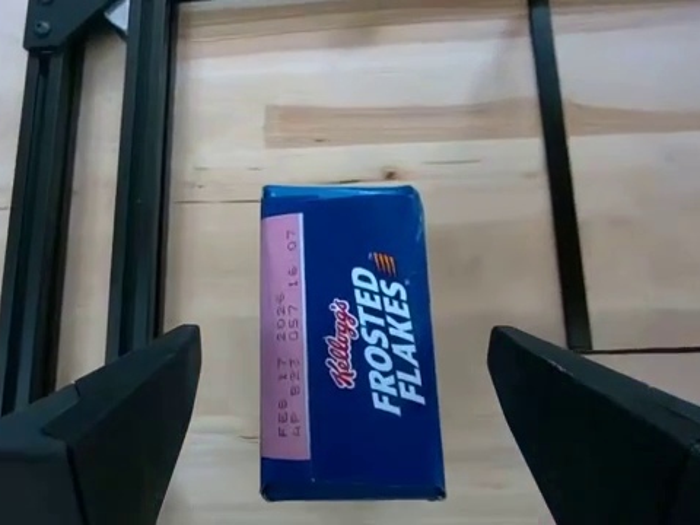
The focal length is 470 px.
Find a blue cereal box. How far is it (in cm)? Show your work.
Position in the image: (349, 384)
Edge pixels: (261, 343), (432, 343)
Size in pixels = 432 − 261 = 171 px
Real size ≈ 3.8 cm
Distance = focal length × real size / size in pixels = 470 × 3.8 / 171 = 10.4 cm
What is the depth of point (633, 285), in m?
0.220
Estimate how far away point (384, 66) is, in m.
0.250
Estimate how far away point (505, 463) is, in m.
0.211
